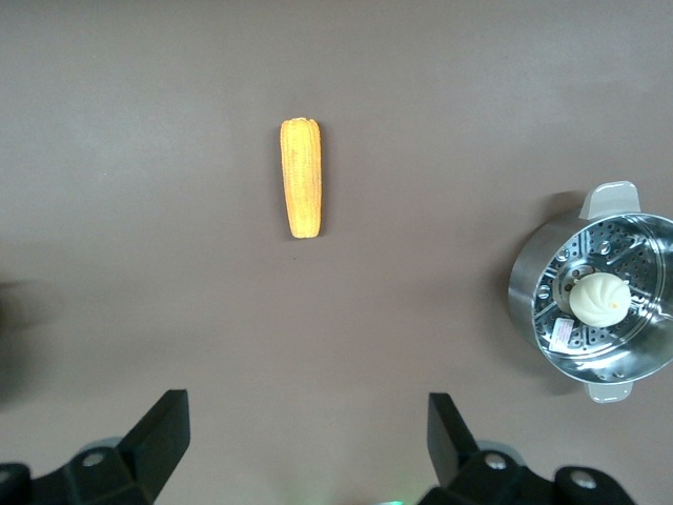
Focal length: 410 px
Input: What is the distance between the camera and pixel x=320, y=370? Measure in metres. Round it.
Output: Roughly 0.63 m
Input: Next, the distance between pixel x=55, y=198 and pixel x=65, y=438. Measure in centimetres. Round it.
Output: Roughly 39 cm
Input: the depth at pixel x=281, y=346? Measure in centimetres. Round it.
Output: Roughly 62 cm
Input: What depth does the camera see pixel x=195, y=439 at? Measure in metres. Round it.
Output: Roughly 0.65 m
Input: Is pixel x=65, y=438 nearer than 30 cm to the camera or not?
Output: No
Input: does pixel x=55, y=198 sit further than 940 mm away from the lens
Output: No
